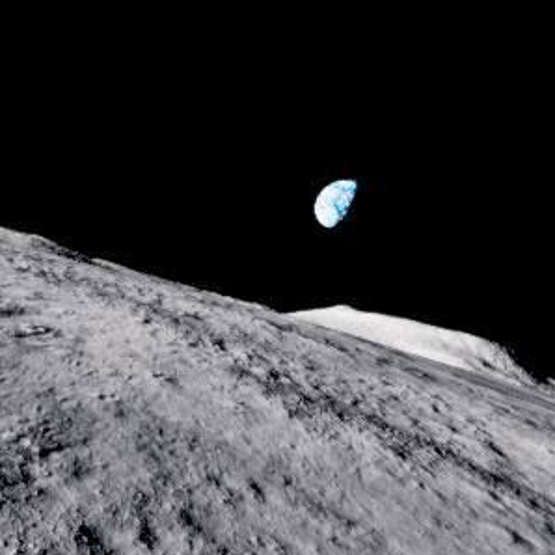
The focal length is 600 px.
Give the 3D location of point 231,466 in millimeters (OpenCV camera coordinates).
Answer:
(-1160, 4599, 14056)

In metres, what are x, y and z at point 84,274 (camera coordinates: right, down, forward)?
(-18.50, -0.05, 54.47)

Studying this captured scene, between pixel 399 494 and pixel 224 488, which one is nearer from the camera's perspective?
pixel 224 488

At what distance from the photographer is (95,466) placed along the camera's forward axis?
11.5m

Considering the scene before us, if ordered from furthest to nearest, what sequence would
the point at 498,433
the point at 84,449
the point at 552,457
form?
1. the point at 498,433
2. the point at 552,457
3. the point at 84,449

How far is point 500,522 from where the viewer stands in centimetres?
1638

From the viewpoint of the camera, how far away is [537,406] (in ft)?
186

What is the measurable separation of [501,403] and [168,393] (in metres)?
35.5

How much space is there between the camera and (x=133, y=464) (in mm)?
12179

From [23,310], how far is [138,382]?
9875mm

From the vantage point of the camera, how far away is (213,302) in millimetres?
64637

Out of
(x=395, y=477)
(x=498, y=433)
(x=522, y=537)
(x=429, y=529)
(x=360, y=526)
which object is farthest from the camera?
(x=498, y=433)

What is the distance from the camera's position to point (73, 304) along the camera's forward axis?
3180 centimetres

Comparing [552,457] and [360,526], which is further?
[552,457]

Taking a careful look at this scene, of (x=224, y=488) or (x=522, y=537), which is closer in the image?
(x=224, y=488)

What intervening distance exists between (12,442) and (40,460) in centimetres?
87

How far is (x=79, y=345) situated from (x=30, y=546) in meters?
14.0

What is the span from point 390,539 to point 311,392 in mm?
13500

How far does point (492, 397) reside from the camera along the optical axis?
50.4 m

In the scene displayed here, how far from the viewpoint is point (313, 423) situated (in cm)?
2067

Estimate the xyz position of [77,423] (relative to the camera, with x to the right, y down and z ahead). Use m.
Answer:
(-4.79, 3.53, 13.40)

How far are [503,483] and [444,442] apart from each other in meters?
3.75

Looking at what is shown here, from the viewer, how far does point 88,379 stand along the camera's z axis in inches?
682
